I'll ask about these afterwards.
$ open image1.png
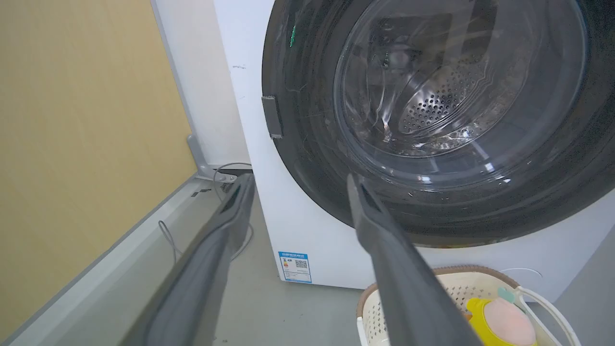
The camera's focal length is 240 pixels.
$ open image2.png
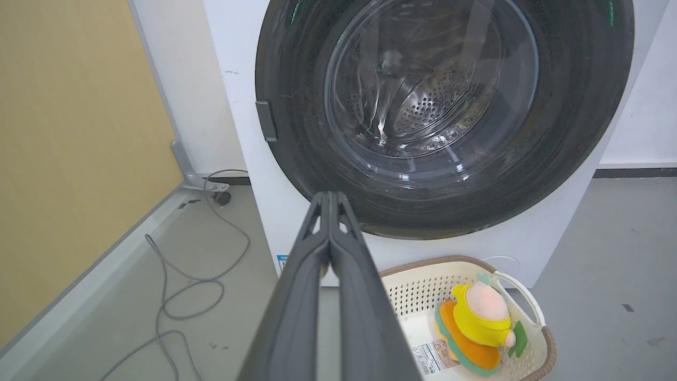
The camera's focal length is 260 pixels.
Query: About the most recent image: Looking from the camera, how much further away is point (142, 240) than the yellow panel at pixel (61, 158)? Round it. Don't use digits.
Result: Twenty-eight centimetres
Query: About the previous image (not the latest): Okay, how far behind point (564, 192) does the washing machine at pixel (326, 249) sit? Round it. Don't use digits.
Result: Twenty centimetres
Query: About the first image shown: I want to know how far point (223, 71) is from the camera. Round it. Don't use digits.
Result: Eighty-nine centimetres
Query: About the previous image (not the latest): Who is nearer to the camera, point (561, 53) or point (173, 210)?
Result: Point (561, 53)
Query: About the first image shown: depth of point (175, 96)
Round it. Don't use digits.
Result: Ninety-three centimetres
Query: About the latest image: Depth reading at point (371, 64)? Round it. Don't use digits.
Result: Forty centimetres
